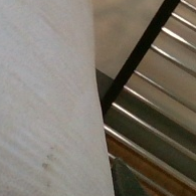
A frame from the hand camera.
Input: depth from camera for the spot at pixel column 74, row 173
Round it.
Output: about 7 cm
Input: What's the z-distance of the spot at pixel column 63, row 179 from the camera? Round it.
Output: about 7 cm
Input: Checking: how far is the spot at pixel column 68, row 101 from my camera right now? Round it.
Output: about 7 cm
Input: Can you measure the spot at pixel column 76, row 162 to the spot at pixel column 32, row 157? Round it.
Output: about 1 cm
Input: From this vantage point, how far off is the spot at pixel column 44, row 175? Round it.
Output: about 7 cm
